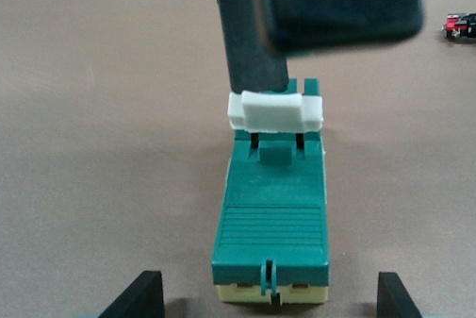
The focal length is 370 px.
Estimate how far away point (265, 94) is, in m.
0.163
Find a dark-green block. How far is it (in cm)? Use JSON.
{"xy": [270, 209], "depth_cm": 15.0}
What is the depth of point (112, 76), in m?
0.290
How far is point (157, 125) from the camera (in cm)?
24.1
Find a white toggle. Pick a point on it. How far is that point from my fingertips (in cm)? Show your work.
Where the fingertips would meet: pixel (269, 294), depth ≈ 16.4 cm
White toggle: pixel (273, 110), depth ≈ 16.2 cm
Forward = object depth - fingertip depth = 16.2 - 16.4 = -0.2 cm
Right of the fingertips ≈ 0.2 cm
Down from the fingertips ≈ -8.2 cm
Straight-line distance = √(forward² + right² + down²) = √((-0.2)² + 0.2² + (-8.2)²) = 8.2 cm
